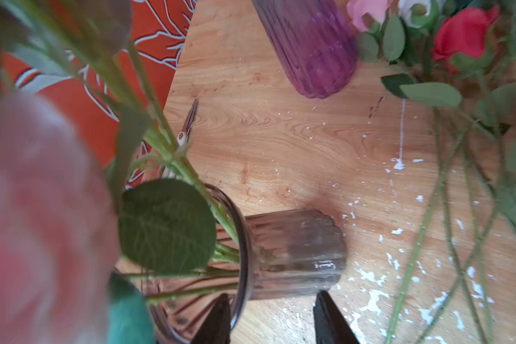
Q1. If every pixel's x is replaced by image width minus x, does the pink bloom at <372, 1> then sit to the right or left of the red rose at <462, 33>?
A1. right

Q2. If you walked around to the far side and faced the camera, would the pink bloom be on your right or left relative to the red rose at <462, 33>?
A2. right

